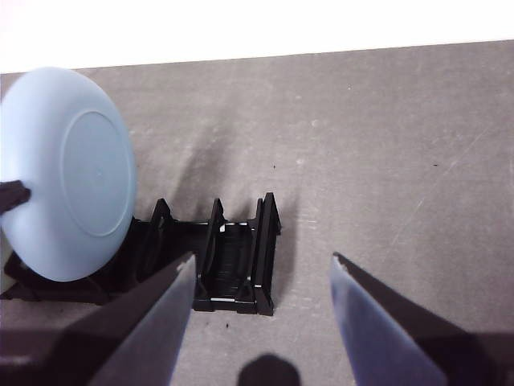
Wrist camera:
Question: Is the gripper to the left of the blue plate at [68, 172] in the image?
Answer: no

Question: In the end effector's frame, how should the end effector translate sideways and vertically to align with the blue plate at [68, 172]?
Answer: 16.5 centimeters left, 2.4 centimeters down

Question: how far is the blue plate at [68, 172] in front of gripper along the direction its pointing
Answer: 18.9 centimeters

